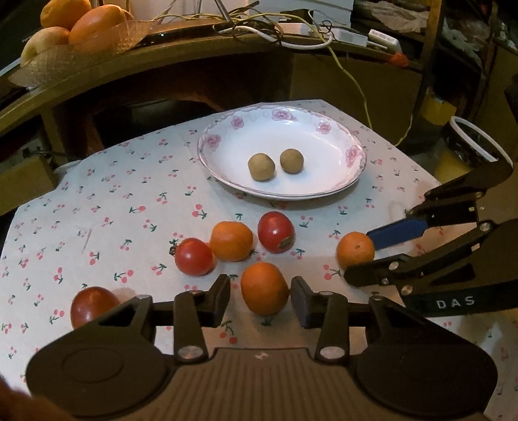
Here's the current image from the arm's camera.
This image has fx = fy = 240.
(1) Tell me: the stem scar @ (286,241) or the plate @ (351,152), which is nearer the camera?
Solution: The stem scar is closer.
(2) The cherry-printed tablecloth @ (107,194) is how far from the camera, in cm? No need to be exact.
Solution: The cherry-printed tablecloth @ (107,194) sits about 24 cm away.
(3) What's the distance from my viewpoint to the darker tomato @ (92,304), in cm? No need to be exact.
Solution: Estimated at 12 cm.
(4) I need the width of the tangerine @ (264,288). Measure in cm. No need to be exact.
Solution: I'd estimate 3 cm.
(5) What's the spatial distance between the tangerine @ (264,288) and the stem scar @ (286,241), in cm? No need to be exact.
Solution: roughly 6 cm
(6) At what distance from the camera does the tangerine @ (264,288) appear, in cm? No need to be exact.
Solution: 14 cm from the camera.
